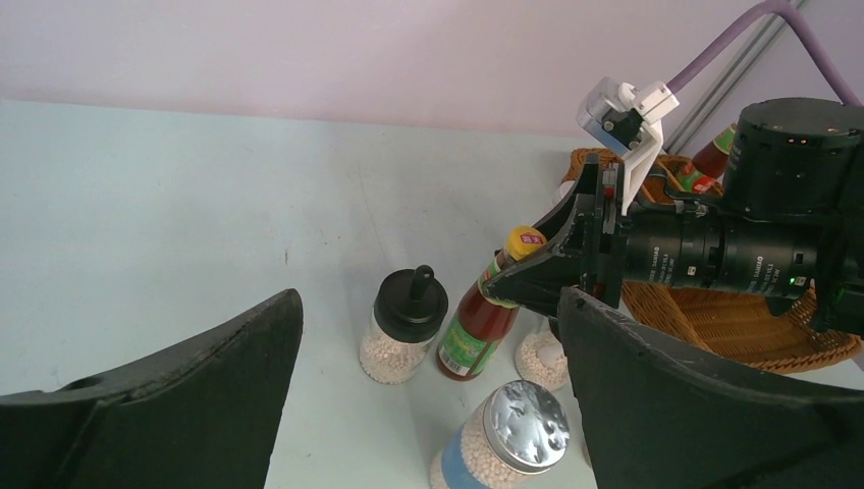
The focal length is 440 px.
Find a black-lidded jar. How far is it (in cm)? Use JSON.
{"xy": [409, 310], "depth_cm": 36.0}
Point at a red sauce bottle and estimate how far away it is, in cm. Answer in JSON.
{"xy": [484, 316], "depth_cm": 38.0}
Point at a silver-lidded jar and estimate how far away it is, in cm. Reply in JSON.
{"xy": [505, 447], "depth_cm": 27.0}
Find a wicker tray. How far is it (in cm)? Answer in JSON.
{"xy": [724, 321], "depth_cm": 61.4}
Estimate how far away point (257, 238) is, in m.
0.50
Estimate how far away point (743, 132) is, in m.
0.24
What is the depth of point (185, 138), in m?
0.57
